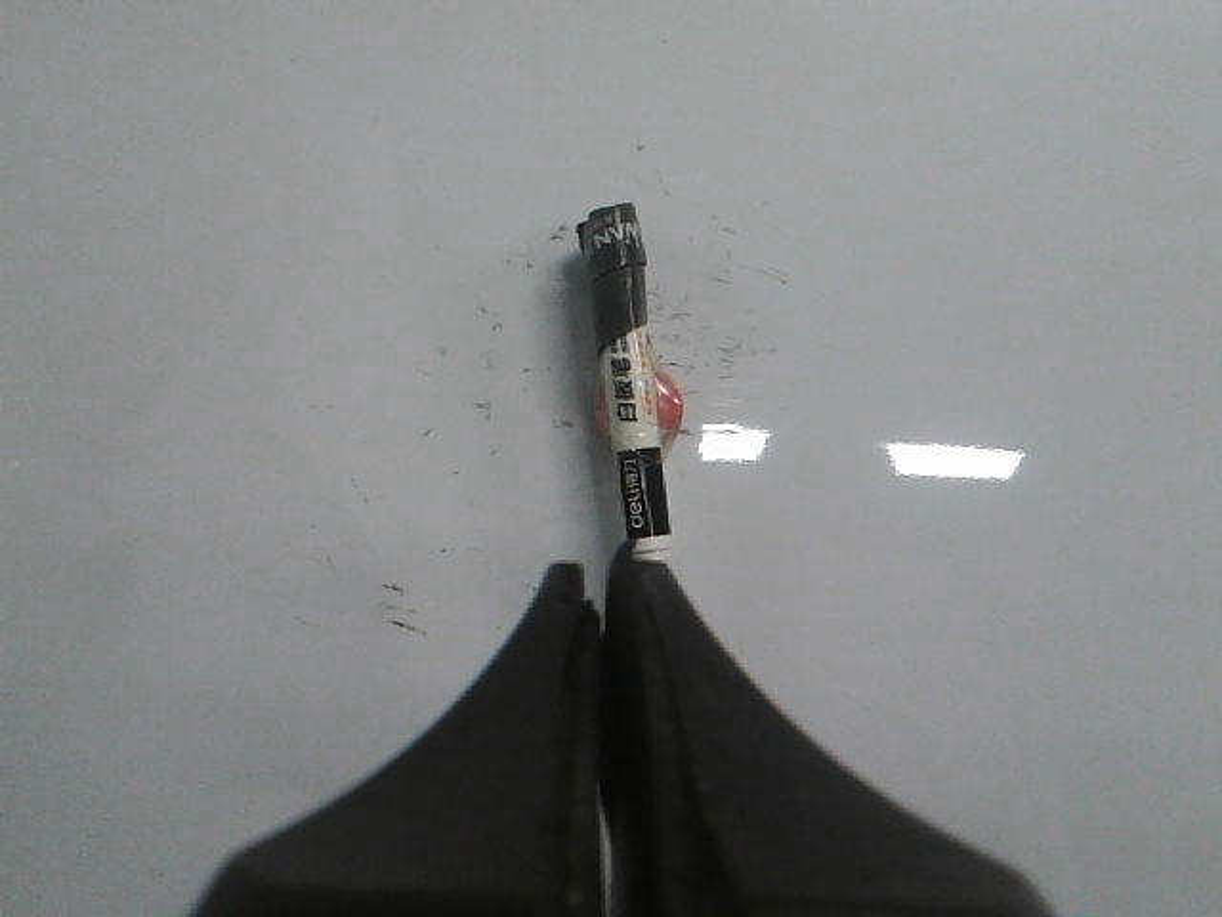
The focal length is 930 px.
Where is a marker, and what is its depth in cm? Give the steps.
Position in the image: (608, 237)
Opposite edges: (602, 388), (655, 380)
Apparent size = √((655 - 602)² + (388 - 380)²) = 54 px
Actual size ≈ 1.7 cm
Distance = focal length × actual size / apparent size = 930 × 1.7 / 54 = 29.3 cm
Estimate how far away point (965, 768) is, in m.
0.31
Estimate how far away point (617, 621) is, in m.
0.11
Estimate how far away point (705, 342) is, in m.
0.32
